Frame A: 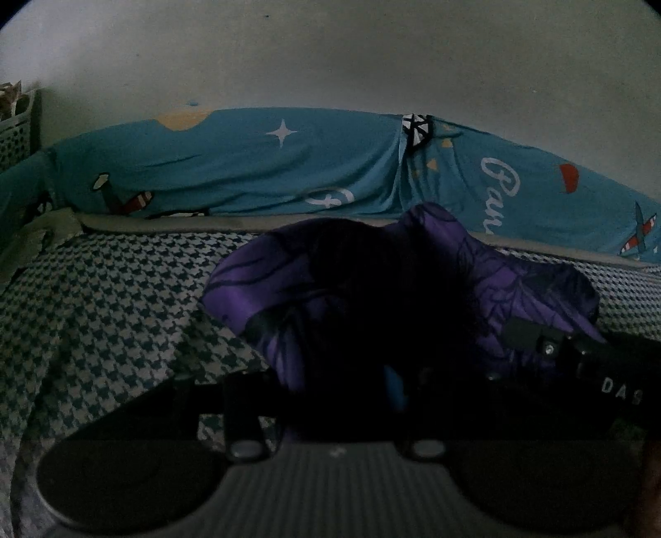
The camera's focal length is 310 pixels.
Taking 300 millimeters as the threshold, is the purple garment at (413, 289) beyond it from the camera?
no
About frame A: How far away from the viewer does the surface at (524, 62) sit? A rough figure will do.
382 millimeters
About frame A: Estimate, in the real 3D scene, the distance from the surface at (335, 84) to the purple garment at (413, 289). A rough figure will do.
431 millimeters
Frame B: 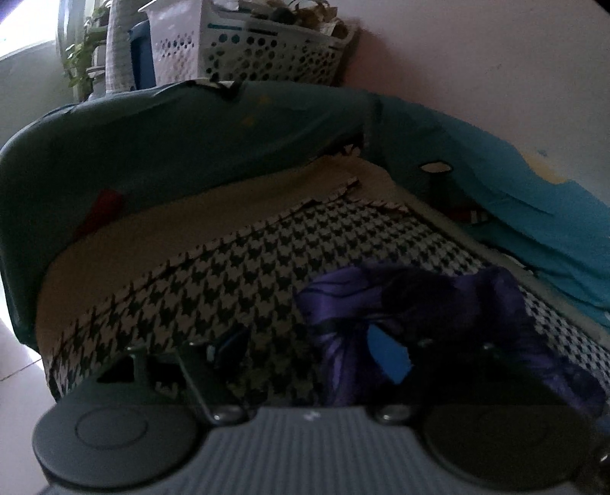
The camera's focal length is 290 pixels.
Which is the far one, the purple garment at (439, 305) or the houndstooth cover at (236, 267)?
the houndstooth cover
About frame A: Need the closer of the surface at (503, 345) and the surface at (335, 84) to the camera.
the surface at (503, 345)
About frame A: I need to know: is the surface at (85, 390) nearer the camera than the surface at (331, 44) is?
yes
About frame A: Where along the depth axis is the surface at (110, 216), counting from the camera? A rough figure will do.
422 millimeters
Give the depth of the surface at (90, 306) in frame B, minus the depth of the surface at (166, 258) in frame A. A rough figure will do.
-176 millimeters
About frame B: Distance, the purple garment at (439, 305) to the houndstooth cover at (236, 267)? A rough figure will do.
182 millimeters
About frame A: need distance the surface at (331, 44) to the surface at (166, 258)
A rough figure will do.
421 millimeters
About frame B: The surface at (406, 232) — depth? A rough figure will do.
371 millimeters
